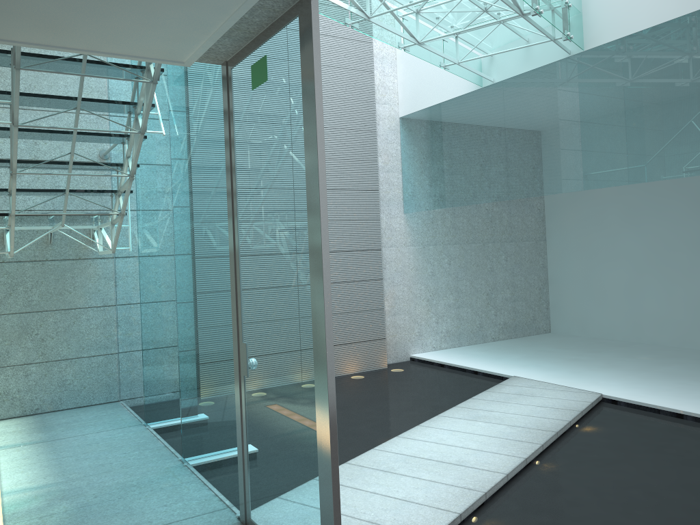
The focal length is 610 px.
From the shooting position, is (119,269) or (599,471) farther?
(119,269)

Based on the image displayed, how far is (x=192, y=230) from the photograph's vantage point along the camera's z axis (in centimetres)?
321

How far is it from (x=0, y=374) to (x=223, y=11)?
3910 mm

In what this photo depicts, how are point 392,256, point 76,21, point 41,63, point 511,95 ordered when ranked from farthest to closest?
point 392,256, point 511,95, point 41,63, point 76,21

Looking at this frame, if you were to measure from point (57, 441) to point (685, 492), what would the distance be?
3.75 metres

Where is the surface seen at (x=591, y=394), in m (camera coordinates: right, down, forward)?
(1.85, 1.17, 4.63)

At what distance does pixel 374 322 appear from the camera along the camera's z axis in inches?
247

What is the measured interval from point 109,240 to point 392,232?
3150 mm

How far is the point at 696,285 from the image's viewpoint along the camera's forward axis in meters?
6.29

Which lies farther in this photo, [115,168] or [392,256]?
[392,256]

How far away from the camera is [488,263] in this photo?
739 centimetres

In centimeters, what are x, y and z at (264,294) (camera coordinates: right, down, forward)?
(-34, 21, 240)

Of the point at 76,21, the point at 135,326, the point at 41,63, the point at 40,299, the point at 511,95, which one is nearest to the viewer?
the point at 76,21

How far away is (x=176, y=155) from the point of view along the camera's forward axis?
3.43 metres

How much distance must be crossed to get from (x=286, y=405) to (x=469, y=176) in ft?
13.2

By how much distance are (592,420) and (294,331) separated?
287cm

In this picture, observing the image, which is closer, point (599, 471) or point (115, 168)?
point (599, 471)

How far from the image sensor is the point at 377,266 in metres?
6.31

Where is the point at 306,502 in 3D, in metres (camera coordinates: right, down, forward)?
(-0.15, 0.92, 2.14)

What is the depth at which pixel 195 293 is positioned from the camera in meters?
3.19

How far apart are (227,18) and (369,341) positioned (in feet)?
14.9

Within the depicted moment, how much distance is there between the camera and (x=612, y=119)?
4500 millimetres

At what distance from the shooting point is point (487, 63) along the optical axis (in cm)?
558
